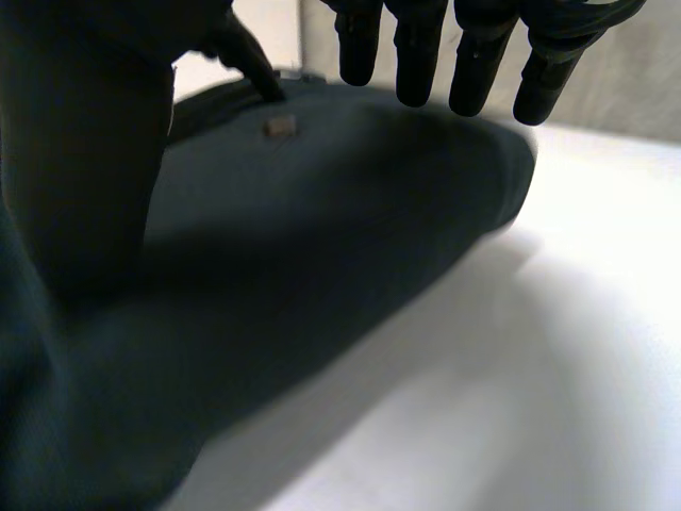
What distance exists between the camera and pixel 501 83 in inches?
23.42

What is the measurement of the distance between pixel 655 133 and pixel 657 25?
11.5cm

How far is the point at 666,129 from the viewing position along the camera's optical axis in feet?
1.553

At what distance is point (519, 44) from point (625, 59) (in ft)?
0.427

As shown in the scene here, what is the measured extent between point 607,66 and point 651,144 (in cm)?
11.4

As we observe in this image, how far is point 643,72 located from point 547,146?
155 mm

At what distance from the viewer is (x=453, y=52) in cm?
63.2

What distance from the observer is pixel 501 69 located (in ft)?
1.930

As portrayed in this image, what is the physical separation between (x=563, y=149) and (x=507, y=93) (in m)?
0.196

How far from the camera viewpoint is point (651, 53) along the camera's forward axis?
461 millimetres

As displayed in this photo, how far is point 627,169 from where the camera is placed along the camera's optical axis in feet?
1.218

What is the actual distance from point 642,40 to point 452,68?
24.7cm

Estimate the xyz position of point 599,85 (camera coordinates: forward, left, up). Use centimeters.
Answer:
(50.7, -32.1, 20.3)

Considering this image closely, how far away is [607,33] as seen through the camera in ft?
1.588

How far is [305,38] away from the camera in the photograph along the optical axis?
2.818 feet

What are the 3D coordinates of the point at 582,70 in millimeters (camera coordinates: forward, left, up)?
(515, -305, 225)

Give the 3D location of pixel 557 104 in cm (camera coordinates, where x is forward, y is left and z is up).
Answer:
(55.1, -29.2, 19.5)

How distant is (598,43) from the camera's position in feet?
1.618
